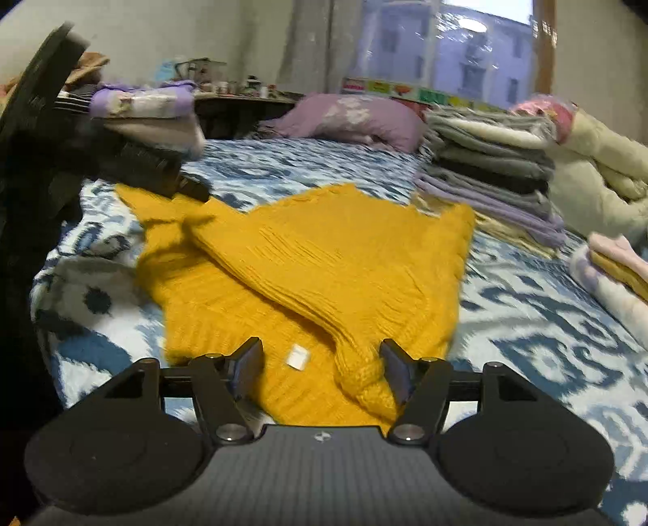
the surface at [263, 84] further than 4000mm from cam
no

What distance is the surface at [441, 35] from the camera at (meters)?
approximately 1.325m

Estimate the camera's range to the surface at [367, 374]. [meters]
approximately 0.131m

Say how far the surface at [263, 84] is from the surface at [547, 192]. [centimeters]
approximately 216.5cm

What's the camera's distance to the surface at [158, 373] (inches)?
approximately 3.1in

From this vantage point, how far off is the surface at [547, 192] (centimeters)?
approximately 38.9cm

